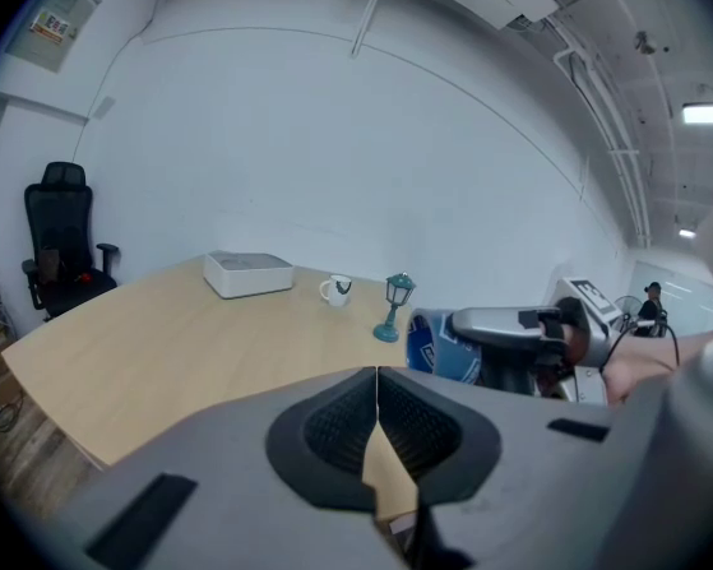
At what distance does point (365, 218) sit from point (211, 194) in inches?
33.74

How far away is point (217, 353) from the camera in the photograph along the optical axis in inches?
12.77

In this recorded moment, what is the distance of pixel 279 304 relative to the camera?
1.898ft

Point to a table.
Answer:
(154, 324)

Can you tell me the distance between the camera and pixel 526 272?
116.8 cm

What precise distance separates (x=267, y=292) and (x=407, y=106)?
1.20m

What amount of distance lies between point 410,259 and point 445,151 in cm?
69.2

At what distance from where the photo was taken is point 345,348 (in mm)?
451

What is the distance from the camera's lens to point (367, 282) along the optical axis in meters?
1.03

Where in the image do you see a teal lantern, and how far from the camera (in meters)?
(394, 305), 0.504 meters

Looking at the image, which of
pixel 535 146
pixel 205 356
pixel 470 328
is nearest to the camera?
pixel 470 328

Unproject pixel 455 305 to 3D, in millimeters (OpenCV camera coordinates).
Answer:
(658, 144, 1181)

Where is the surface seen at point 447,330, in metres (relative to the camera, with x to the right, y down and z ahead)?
(0.080, 0.042, 0.159)

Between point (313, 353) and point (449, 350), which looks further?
point (313, 353)

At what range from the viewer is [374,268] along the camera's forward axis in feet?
3.51

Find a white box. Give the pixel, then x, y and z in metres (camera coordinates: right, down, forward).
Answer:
(250,273), at (-0.322, -0.031, 0.551)

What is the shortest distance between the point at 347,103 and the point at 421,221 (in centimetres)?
77.9

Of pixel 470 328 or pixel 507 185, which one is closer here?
pixel 470 328

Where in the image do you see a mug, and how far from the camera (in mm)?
(334, 290), 629 mm

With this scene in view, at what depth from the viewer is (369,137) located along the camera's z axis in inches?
33.55

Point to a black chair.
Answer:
[59, 230]

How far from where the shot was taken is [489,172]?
0.95m
